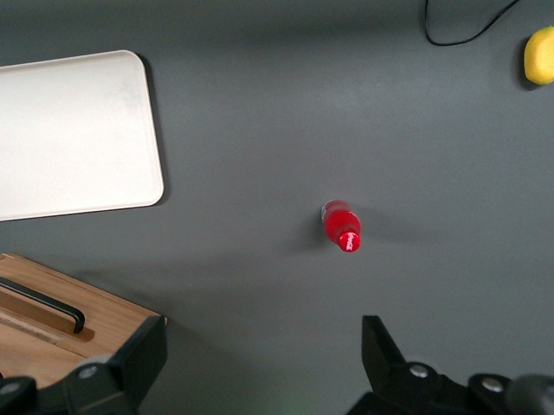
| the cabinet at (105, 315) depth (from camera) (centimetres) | 57.7 |
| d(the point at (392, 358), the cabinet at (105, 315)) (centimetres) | 59.8 |
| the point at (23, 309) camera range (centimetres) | 50.3 |
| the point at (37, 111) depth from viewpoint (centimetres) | 59.2 |
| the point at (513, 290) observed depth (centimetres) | 60.3 |
